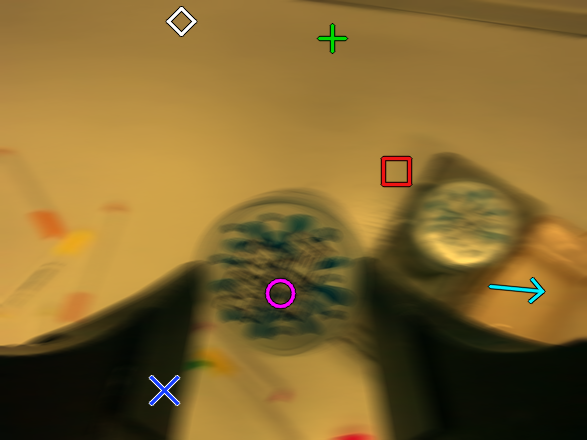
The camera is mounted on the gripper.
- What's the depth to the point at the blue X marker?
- Roughly 10.0 cm.
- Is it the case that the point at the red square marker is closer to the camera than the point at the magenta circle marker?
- no
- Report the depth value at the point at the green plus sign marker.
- 37.2 cm from the camera.
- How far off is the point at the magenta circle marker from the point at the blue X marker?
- My estimate is 5.4 cm.
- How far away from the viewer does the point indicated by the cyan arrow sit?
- It's roughly 29.7 cm from the lens.
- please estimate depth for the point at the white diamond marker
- Depth: 40.0 cm.
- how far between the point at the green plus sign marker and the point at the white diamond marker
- That's roughly 17.1 cm.
